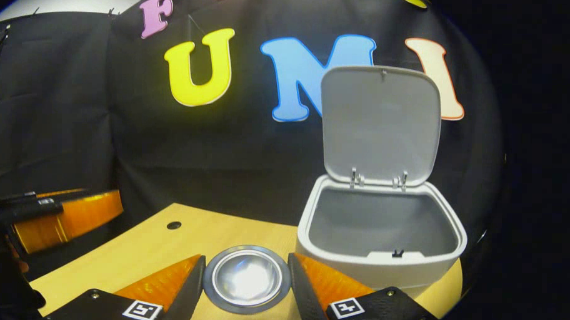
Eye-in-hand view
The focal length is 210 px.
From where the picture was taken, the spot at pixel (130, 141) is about 25 inches away.
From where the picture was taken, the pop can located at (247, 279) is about 4 inches away.
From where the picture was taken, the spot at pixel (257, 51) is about 20 inches away.
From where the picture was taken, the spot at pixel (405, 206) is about 11 inches away.
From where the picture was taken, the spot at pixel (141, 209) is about 30 inches away.
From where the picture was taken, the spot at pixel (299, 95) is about 21 inches away.
